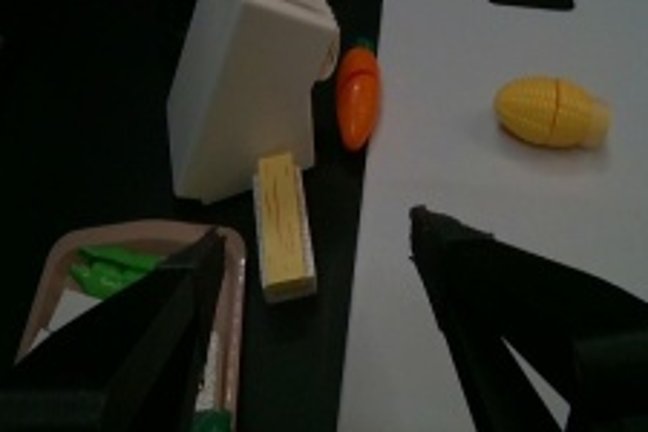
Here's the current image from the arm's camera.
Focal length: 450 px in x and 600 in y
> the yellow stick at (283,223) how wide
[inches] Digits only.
1.3
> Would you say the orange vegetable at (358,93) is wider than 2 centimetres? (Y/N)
Y
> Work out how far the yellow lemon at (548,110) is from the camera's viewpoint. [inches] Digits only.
12.8
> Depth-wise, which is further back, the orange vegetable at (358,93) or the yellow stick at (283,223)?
orange vegetable
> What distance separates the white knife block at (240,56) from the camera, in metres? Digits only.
0.266
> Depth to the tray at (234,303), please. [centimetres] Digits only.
30.0
